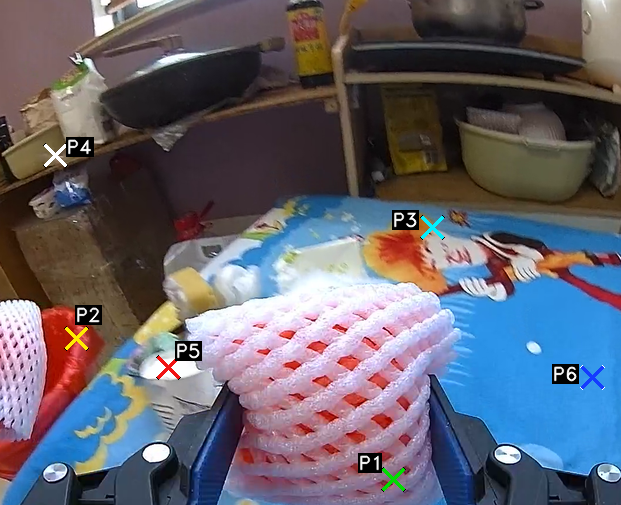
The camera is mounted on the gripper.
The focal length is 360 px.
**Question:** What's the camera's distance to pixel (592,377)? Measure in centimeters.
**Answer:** 21.3

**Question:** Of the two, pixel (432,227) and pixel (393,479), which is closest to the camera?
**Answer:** pixel (393,479)

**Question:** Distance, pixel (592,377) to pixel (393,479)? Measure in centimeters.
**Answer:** 24.2

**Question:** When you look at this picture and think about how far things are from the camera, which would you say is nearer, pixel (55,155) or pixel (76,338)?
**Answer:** pixel (76,338)

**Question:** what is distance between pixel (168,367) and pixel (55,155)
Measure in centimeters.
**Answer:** 75.9

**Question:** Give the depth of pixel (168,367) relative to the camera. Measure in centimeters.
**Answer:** 20.3

